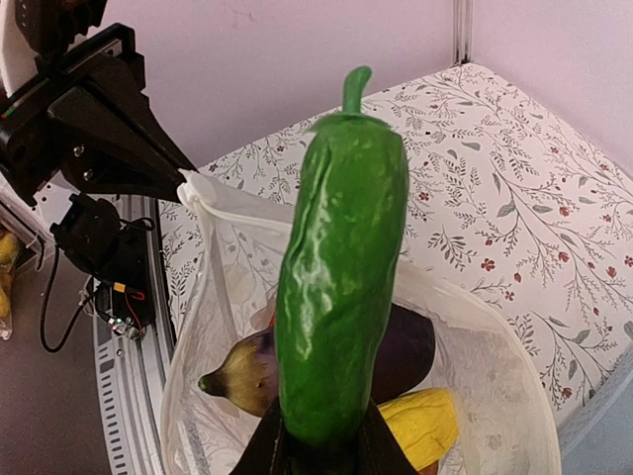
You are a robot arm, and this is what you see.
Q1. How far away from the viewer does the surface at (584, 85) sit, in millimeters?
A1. 403 millimeters

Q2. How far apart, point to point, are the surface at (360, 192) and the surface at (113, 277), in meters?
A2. 0.445 meters

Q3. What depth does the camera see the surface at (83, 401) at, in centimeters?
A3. 34.9 centimeters

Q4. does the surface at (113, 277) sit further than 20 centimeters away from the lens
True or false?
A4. True

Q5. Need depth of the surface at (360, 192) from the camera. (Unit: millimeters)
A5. 67 millimeters

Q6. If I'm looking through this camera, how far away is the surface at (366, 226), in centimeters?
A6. 6.7 centimeters

